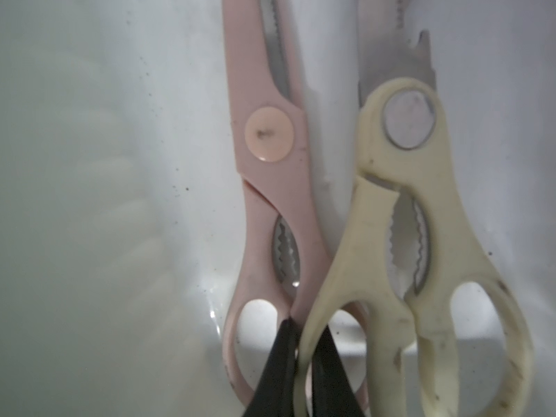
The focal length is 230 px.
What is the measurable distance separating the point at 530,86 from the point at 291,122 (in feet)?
0.250

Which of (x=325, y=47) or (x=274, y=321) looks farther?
(x=274, y=321)

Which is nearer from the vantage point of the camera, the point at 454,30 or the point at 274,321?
the point at 454,30

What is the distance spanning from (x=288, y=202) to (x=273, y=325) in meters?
0.064

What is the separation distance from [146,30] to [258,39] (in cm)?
4.3

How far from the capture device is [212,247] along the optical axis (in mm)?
106

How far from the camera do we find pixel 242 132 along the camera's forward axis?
79mm

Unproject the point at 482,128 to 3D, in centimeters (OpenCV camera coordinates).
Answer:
(7.0, -2.5, 7.5)

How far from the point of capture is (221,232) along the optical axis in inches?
4.06

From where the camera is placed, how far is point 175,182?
0.099m

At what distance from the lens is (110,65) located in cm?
8.9

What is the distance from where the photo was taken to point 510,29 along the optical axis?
66 millimetres

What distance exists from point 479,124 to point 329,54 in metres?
0.055

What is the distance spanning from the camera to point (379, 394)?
2.75 inches

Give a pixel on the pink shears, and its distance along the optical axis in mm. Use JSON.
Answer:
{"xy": [273, 180], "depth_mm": 83}

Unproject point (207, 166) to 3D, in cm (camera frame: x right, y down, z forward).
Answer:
(-2.7, -1.6, 9.5)

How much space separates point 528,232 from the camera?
0.262 ft

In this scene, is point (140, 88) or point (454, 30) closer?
point (454, 30)
